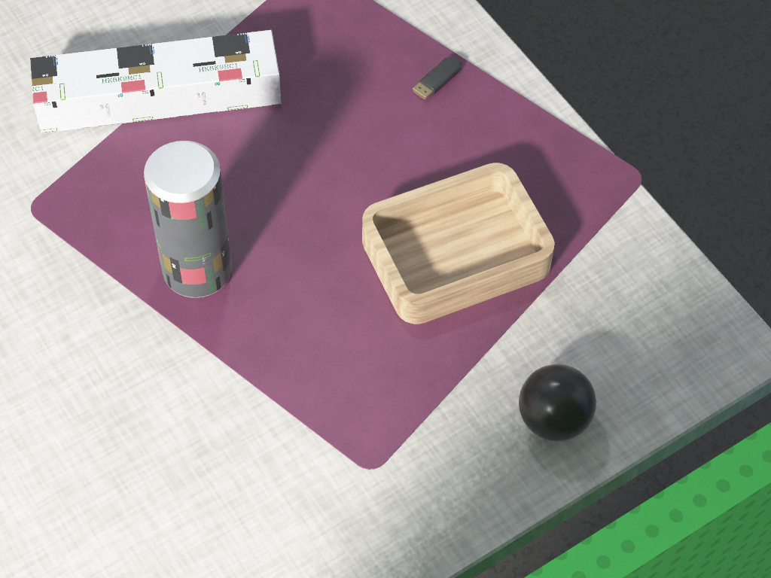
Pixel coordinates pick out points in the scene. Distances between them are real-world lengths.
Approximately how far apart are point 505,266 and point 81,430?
13.14 inches

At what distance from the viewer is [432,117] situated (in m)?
1.312

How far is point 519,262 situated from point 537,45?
3.399 feet

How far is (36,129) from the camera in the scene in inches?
51.22

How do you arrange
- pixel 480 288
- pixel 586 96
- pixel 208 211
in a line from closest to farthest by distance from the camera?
1. pixel 208 211
2. pixel 480 288
3. pixel 586 96

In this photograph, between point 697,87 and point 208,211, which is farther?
point 697,87

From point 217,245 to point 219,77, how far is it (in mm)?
176

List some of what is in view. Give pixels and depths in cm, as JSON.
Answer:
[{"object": "tray", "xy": [456, 242], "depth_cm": 124.4}, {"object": "can", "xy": [189, 217], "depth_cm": 112.2}]

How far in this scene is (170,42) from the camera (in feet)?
4.258

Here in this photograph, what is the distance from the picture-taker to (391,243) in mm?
1242

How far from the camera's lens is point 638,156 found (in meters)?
2.088

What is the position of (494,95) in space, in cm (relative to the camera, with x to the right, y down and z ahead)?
(9.0, -16.0, 132.5)

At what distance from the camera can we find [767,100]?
214.1 centimetres

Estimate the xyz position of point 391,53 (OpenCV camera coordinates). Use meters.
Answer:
(0.005, -0.198, 1.347)

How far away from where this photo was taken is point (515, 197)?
124.2 centimetres

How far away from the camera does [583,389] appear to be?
3.694ft

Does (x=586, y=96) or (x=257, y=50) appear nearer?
(x=257, y=50)

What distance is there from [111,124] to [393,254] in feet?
0.853
